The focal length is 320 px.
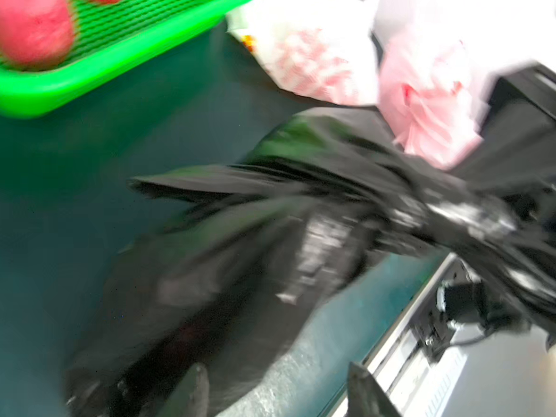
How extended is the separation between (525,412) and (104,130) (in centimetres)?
79.0

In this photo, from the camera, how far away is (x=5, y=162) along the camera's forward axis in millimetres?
274

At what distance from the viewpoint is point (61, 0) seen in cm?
27.5

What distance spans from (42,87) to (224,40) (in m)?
0.286

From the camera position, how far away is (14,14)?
0.256m

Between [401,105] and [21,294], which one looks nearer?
[21,294]

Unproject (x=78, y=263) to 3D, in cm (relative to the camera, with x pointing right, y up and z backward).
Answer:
(-17.6, -4.5, -28.1)

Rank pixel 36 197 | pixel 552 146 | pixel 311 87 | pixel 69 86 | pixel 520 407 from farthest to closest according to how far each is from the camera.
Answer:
pixel 520 407
pixel 311 87
pixel 36 197
pixel 69 86
pixel 552 146

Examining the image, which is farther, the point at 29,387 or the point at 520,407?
the point at 520,407

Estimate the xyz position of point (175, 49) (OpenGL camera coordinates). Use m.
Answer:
(-0.129, 0.188, -0.401)

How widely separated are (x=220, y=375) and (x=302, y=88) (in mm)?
392

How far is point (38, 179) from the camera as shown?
11.14 inches

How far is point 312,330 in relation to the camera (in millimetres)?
389

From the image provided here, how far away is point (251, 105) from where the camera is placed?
44.1 cm

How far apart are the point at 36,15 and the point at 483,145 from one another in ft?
1.132

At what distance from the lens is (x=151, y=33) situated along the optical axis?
0.281 metres

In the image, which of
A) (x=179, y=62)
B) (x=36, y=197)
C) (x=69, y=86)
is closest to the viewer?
(x=69, y=86)

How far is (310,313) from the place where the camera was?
0.394ft

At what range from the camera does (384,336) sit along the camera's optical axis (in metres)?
0.447

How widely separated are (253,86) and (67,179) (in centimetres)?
26.6

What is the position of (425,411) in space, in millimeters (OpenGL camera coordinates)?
(206, -265, -441)

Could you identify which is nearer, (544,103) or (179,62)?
(544,103)

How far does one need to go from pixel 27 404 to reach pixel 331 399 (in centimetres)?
29.5
